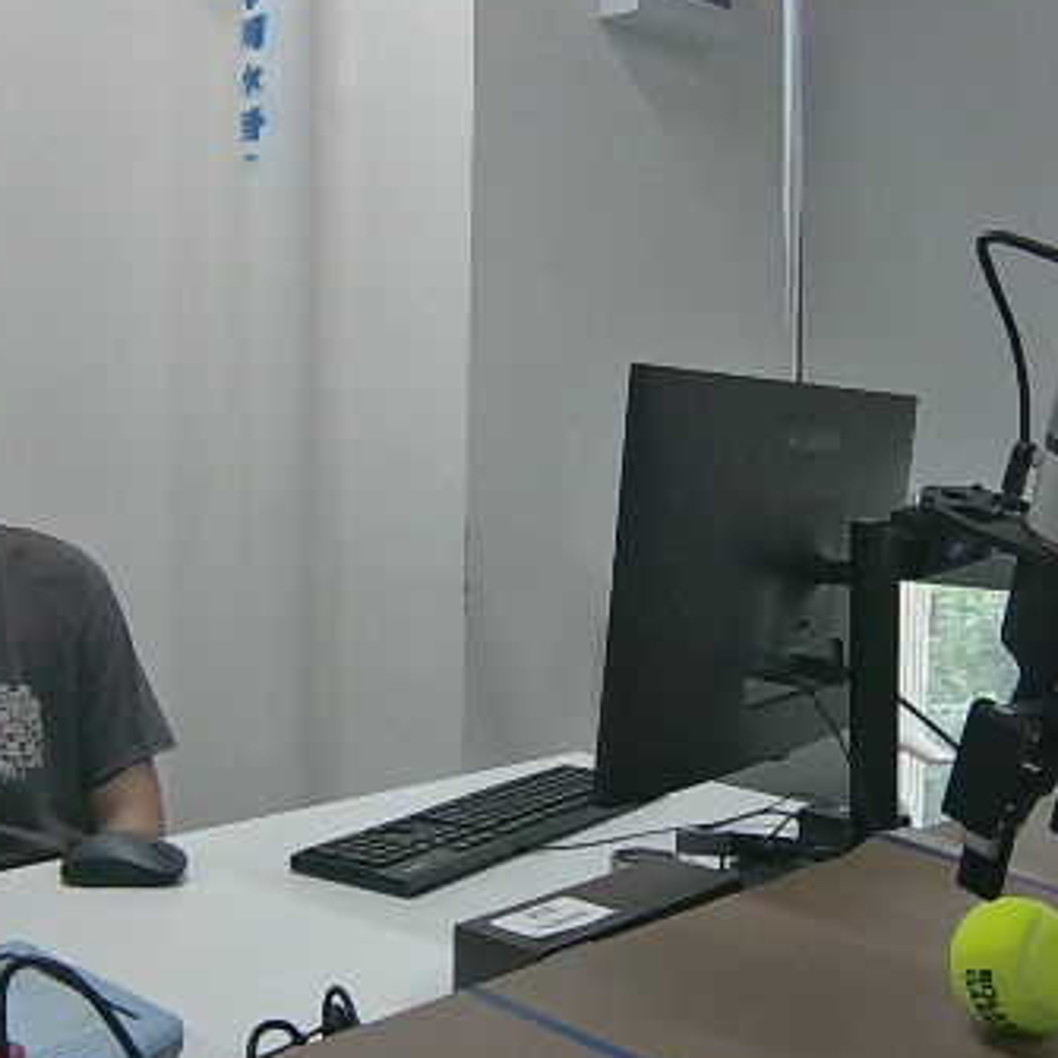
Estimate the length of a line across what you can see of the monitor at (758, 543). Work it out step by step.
Physical span: about 31.1 cm
Endpoints: (738, 768), (773, 381)
Span in pixels = sqrt((773 - 738)^2 + (768 - 381)^2) = 389 px
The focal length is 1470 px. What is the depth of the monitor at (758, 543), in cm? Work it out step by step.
Depth = focal length * physical span / span in pixels = 1470 * 31.1 / 389 = 117.5 cm
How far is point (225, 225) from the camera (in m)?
2.637
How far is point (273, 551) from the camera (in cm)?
256.9
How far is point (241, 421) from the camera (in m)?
2.574
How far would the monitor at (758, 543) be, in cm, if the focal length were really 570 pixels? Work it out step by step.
Depth = focal length * physical span / span in pixels = 570 * 31.1 / 389 = 45.6 cm
